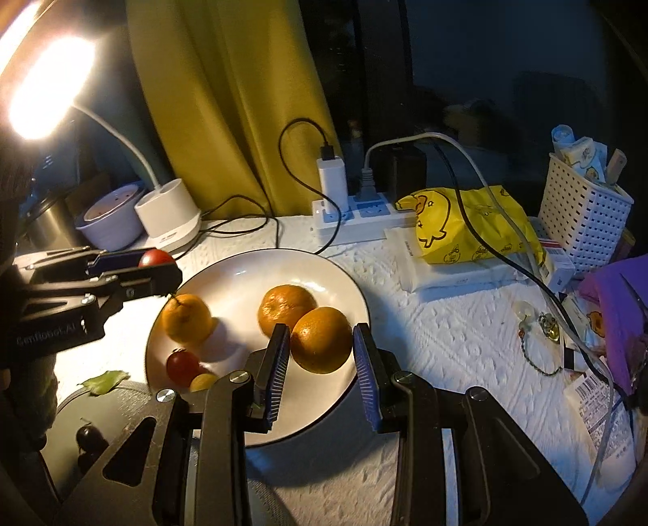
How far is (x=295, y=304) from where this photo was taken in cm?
16.1

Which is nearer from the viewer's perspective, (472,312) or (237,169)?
(472,312)

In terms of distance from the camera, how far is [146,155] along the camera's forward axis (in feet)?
0.92

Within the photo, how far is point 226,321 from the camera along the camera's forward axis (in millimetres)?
203

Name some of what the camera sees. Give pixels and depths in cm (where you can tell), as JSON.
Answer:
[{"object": "orange", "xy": [322, 339], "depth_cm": 11.6}, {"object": "white plate", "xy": [324, 267], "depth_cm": 21.2}, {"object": "yellow curtain", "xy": [227, 101], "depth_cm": 23.9}, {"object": "grey tray", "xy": [134, 405]}]

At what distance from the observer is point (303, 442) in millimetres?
126

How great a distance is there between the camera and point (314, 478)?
10.7 centimetres

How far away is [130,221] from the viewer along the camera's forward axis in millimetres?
313

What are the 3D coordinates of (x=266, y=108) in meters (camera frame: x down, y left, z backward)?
(-0.182, 0.063, -0.245)

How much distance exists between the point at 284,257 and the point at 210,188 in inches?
8.07

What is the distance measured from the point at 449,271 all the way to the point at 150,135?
0.43m

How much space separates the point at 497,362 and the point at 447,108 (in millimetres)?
338

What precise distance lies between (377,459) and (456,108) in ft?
1.38

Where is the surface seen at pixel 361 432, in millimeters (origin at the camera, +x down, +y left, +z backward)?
(103, -25, -128)

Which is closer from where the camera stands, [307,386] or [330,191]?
[307,386]

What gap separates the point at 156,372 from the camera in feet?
0.48

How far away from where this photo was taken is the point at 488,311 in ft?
0.58

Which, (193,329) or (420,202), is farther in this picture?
(420,202)
